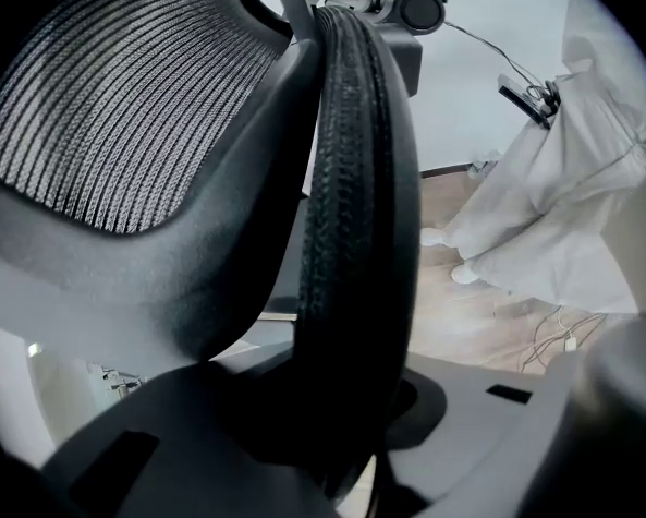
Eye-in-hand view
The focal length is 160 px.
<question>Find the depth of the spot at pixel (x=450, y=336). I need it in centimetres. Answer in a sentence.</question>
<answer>The spot at pixel (x=450, y=336) sits 69 cm from the camera.</answer>
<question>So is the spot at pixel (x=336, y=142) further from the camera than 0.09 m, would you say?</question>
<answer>nope</answer>
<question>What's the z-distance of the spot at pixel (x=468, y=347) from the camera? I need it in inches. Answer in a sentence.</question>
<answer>From the lens, the spot at pixel (x=468, y=347) is about 25 in away.</answer>
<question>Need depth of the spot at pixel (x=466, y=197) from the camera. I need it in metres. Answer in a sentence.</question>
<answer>The range from the camera to the spot at pixel (x=466, y=197) is 0.77 m.</answer>
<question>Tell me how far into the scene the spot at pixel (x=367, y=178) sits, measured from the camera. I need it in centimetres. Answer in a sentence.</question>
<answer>The camera sees the spot at pixel (x=367, y=178) at a depth of 6 cm.</answer>
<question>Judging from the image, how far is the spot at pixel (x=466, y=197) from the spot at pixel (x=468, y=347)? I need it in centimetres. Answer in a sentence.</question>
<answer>The segment joining the spot at pixel (x=466, y=197) and the spot at pixel (x=468, y=347) has a length of 87 cm.</answer>
